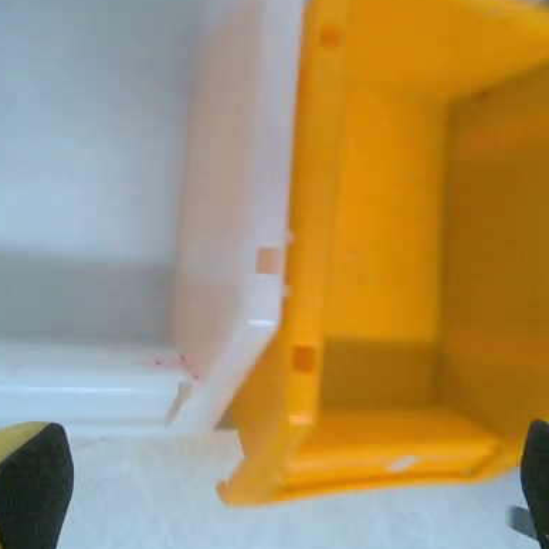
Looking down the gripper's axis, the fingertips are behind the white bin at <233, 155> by 8.7 centimeters.
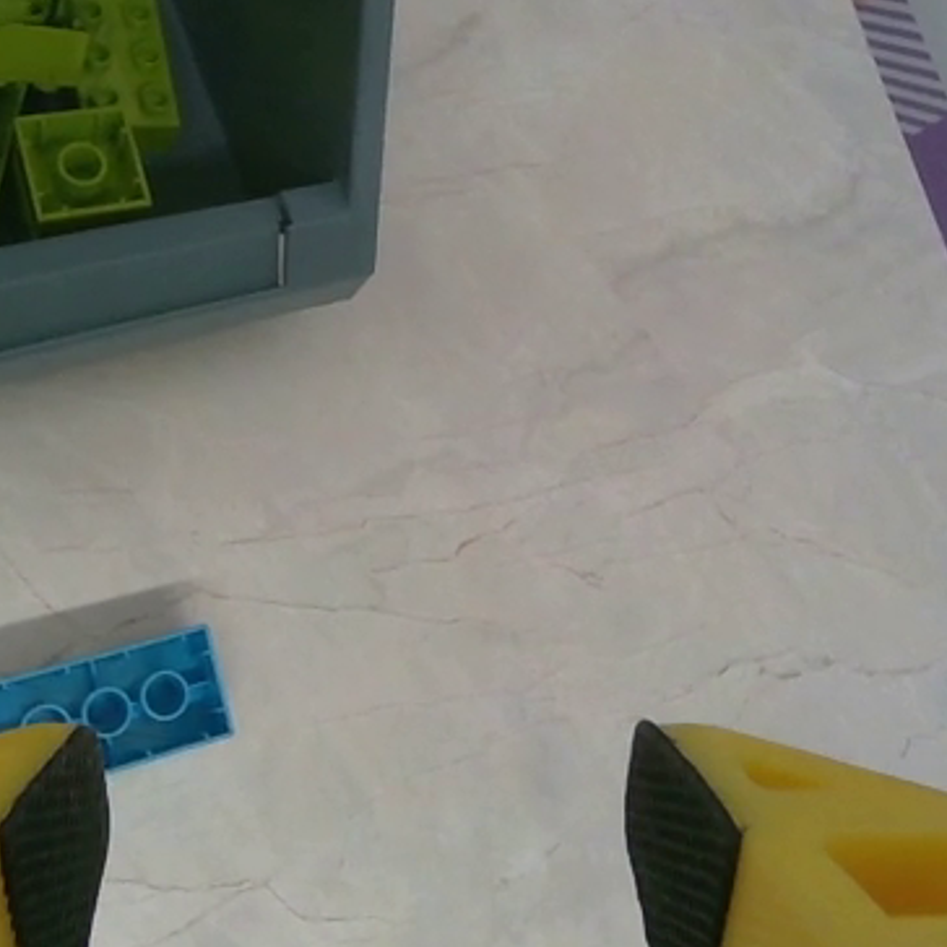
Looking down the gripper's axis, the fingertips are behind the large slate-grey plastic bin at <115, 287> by 19.1 centimeters.
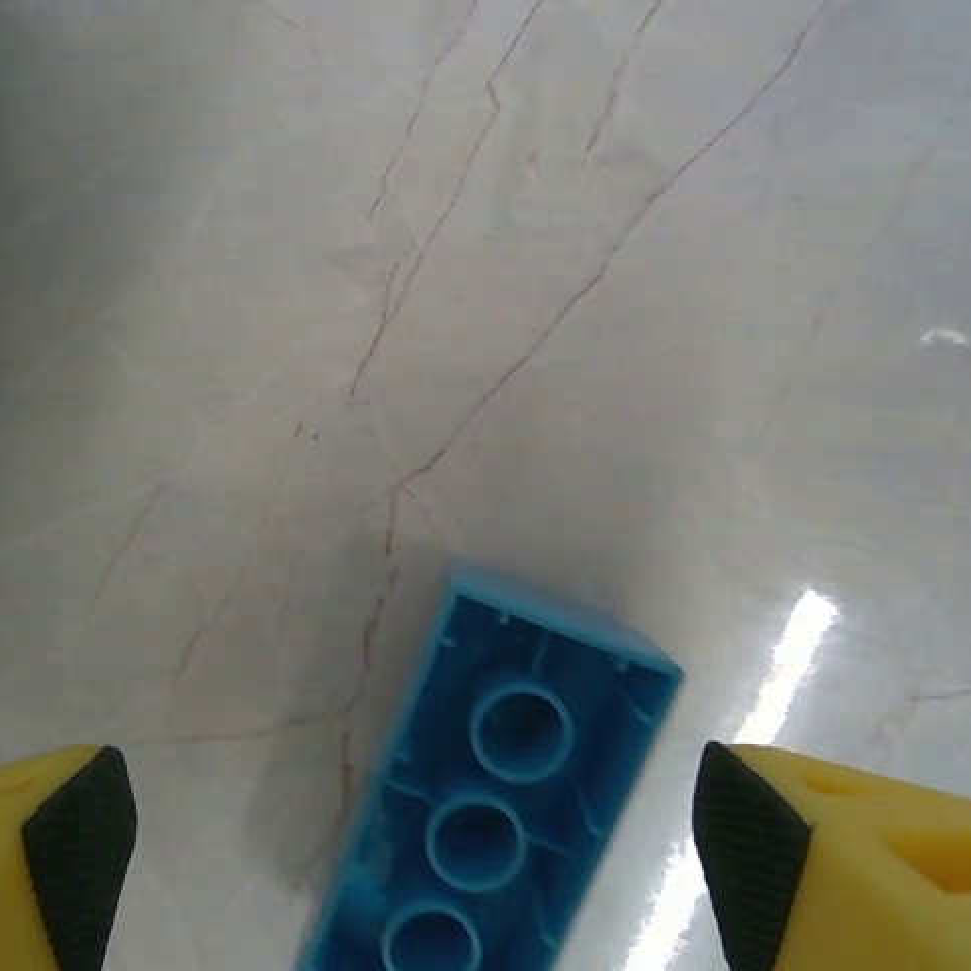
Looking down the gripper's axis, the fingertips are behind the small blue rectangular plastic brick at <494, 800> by 0.5 centimeters.
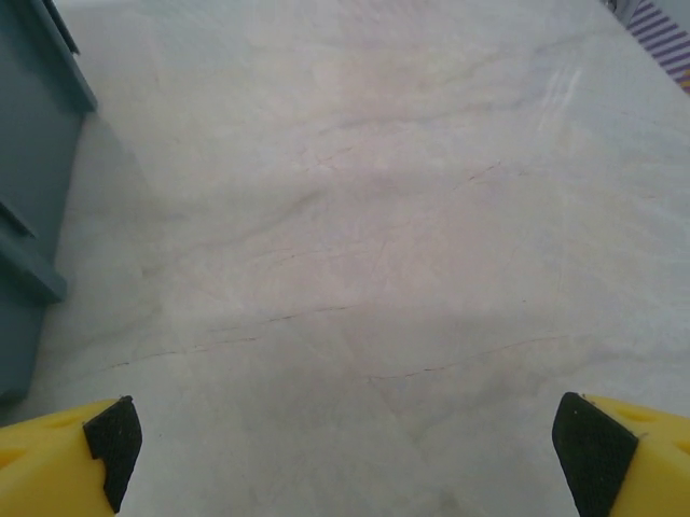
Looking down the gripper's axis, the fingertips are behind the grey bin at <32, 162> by 12.1 centimeters.
